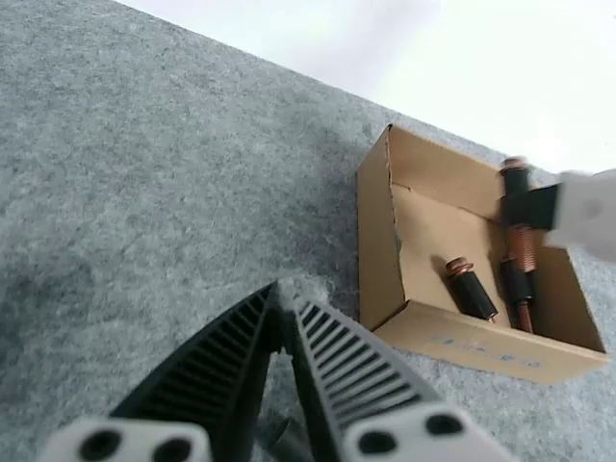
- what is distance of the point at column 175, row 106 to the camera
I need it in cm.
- 31.2 cm
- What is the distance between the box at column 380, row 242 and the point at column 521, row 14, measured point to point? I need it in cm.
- 24.5 cm
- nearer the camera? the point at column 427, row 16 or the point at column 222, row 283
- the point at column 222, row 283
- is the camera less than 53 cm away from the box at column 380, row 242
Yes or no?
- yes
